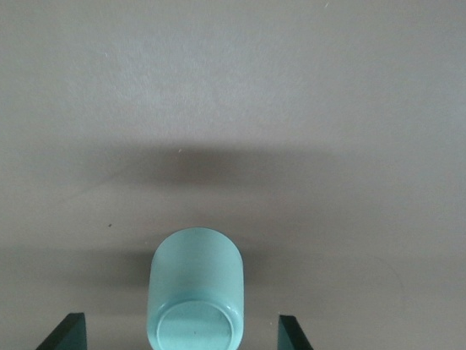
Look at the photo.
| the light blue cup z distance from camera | 0.180 m. |
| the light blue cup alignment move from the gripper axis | 0.005 m to the right, 0.006 m up. |
